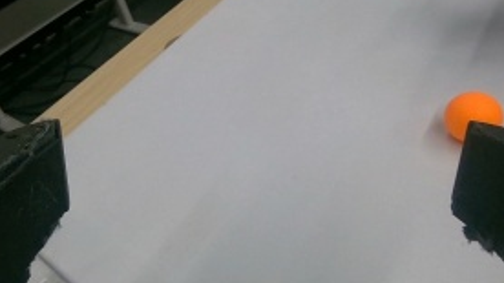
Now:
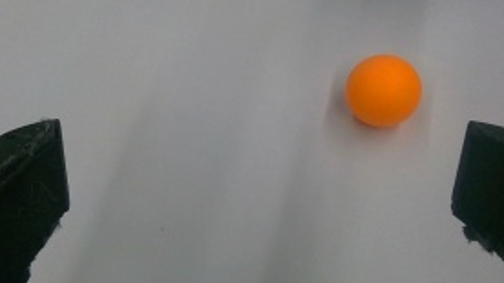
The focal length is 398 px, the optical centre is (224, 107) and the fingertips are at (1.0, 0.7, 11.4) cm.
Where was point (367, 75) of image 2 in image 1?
[460, 105]
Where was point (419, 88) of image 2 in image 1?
[501, 116]
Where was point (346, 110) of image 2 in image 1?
[442, 130]
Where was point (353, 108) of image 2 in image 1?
[448, 128]
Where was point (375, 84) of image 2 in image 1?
[465, 110]
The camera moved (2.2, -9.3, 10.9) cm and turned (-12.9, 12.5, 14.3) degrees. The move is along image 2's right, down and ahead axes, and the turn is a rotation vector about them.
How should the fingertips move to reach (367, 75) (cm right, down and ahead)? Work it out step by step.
Same point in image 1: (460, 105)
Lens distortion: small
With the camera's turn undone = (460, 105) rotated by (12.9, -12.5, -14.3) degrees = (344, -27)
Parallax in y = -27 - 75 = -102 px
Pixels from centre = -27 - 107 = -134 px
Depth = (focal length * move down - pixels from centre * move ahead) / parallax = (398 * (-9.3) - (-134) * 10.9) / (-102) = (-3701.4 - (-1460.6)) / (-102) = -2240.8 / (-102) = 22.0 cm
Right of the camera = (x - centre x) * depth / focal length = (367 - 224) * 22.0 / 398 = 7.9 cm
Down from the camera = (y - centre y) * depth / focal length = (75 - 107) * 22.0 / 398 = -1.8 cm
From the fingertips = (right, down, depth) - fingertips = (7.9, -1.8, 22.0) - (1.0, 0.7, 11.4) = (6.9, -2.5, 10.6) cm
Between the fingers? no
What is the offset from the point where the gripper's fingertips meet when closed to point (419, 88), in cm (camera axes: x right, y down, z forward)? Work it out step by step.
Same point in image 1: (501, 116)
Lens distortion: small
With the camera's turn undone = (501, 116) rotated by (12.9, -12.5, -14.3) degrees = (379, -24)
Parallax in y = -24 - 88 = -112 px
Pixels from centre = -24 - 107 = -131 px
Depth = (focal length * move down - pixels from centre * move ahead) / parallax = (398 * (-9.3) - (-131) * 10.9) / (-112) = (-3701.4 - (-1427.9)) / (-112) = -2273.5 / (-112) = 20.3 cm
Right of the camera = (x - centre x) * depth / focal length = (419 - 224) * 20.3 / 398 = 9.9 cm
Down from the camera = (y - centre y) * depth / focal length = (88 - 107) * 20.3 / 398 = -1.0 cm
From the fingertips = (right, down, depth) - fingertips = (9.9, -1.0, 20.3) - (1.0, 0.7, 11.4) = (8.9, -1.7, 8.9) cm
Between the fingers? no
